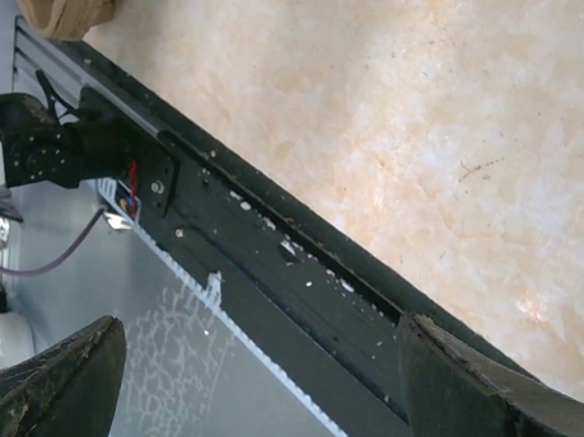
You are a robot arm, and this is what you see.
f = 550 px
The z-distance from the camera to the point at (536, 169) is 32.3 centimeters.
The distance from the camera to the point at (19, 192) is 85.4 centimeters.
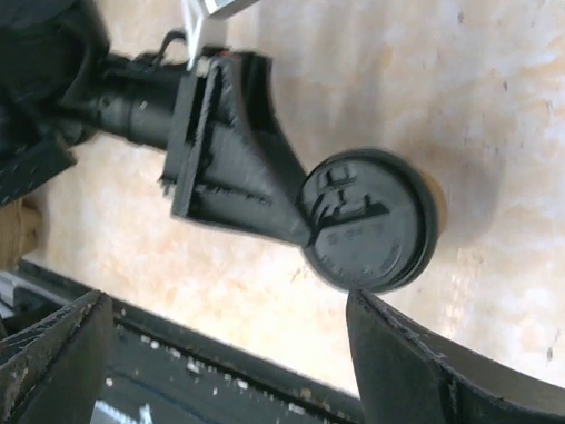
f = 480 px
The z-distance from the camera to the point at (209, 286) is 48.9 centimeters.
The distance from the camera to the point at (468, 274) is 35.6 centimeters.
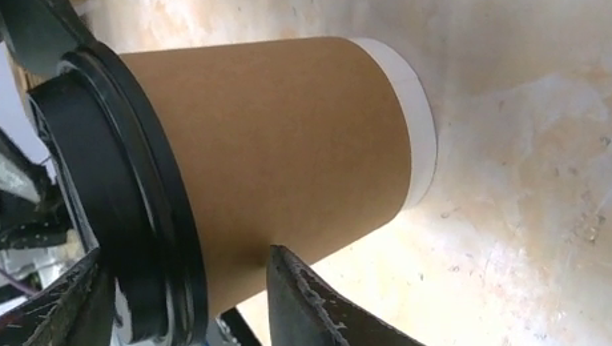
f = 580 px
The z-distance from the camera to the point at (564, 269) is 15.4 centimeters.
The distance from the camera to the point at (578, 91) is 13.8 centimeters.
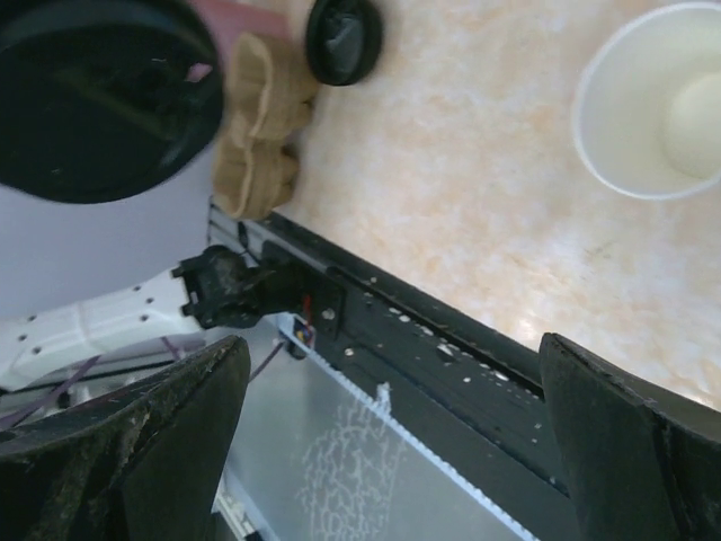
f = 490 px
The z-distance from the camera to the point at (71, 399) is 78.2 centimeters.
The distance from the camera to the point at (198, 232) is 88.4 centimeters.
